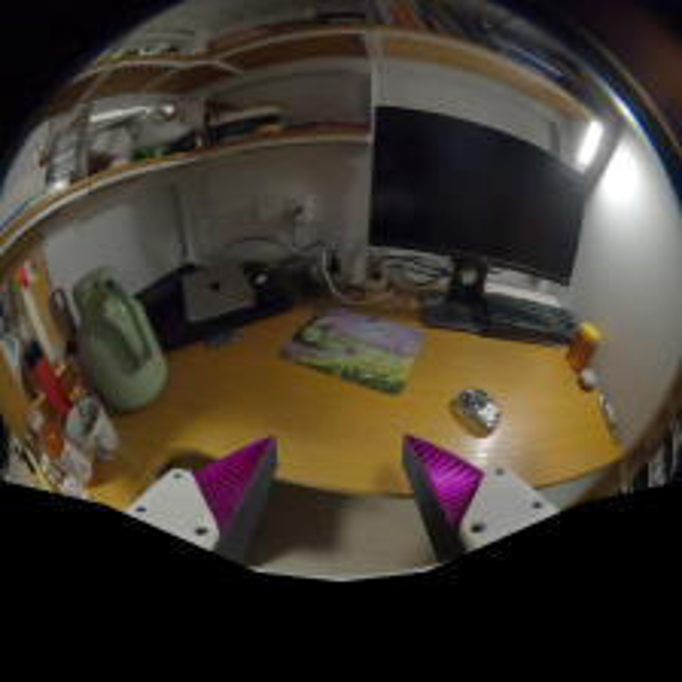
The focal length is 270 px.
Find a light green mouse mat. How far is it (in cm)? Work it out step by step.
Position in the image: (354, 345)
Edges: (302, 328), (411, 365)
Apparent size = √((411 − 302)² + (365 − 328)²) = 115 px
Actual size ≈ 26.2 cm
Distance = focal length × actual size / apparent size = 270 × 26.2 / 115 = 61.5 cm
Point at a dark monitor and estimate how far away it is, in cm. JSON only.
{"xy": [473, 193], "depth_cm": 45.2}
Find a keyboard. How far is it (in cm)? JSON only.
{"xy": [503, 312], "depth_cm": 60.3}
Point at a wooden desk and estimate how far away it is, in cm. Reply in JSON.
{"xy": [290, 412], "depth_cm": 43.4}
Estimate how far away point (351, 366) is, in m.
0.53
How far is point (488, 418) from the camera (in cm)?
39.0
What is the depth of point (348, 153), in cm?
64.4
